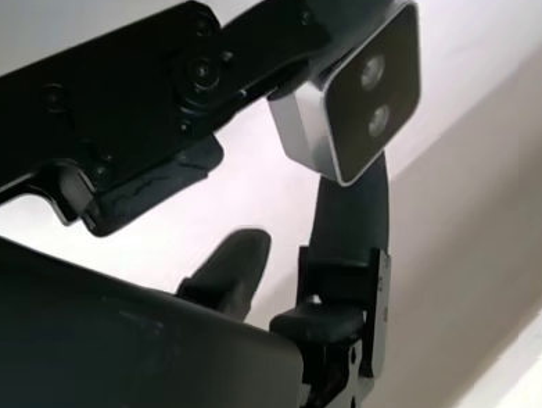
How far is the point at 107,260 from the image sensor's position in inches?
12.97

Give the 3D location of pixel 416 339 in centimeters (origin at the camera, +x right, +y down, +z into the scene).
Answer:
(16.7, 15.6, 62.9)

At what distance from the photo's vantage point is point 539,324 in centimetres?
62.8

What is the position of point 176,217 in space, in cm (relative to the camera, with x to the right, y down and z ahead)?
(-6.0, 0.8, 34.7)

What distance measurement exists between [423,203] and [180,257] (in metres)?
0.391

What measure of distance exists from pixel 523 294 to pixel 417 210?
15.6 centimetres

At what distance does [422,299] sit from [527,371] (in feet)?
0.450

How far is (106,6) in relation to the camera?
216mm

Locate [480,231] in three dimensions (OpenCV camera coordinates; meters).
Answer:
(0.257, 0.033, 0.672)

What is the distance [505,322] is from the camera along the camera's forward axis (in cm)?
63.1

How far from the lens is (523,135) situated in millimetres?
710

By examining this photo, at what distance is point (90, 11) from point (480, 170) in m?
0.589

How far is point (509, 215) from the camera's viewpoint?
2.220 feet

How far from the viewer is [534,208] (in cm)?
67.9

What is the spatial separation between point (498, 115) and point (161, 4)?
59.2cm

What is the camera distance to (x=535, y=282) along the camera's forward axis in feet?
2.123

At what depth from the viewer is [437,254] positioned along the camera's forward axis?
2.181ft
